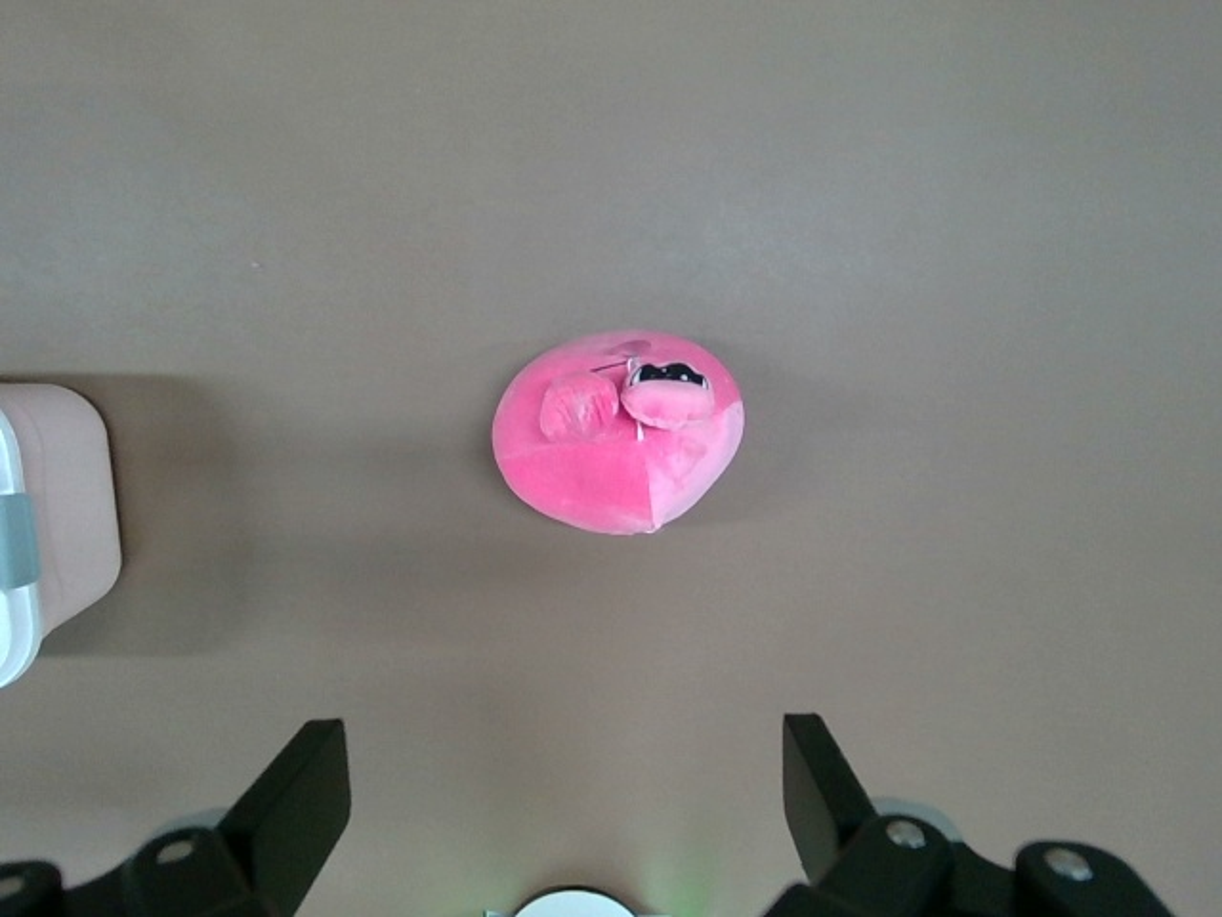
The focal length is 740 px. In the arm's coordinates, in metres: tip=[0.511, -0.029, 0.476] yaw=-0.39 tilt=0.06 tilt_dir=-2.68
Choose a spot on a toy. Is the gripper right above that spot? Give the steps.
Toy: pixel (621, 451)
Where the gripper would land: (614, 471)
Offset right in the image: about 0.005 m
Offset up in the image: about 0.015 m
Image right, in the arm's axes = (cos(yaw), sin(yaw)) = (cos(-0.39), sin(-0.39)) = (0.925, -0.380)
Image up, in the arm's axes = (-sin(yaw), cos(yaw)) = (0.380, 0.925)
Move = offset right * image right + offset up * image up = 0.005 * (0.925, -0.380) + 0.015 * (0.380, 0.925) = (0.010, 0.012) m
Target = tip + move = (0.511, -0.029) + (0.010, 0.012) = (0.521, -0.017) m
Distance to move = sqrt(0.010^2 + 0.012^2) = 0.016 m
Lined up (within 0.02 m)? 0.016 < 0.02, so yes
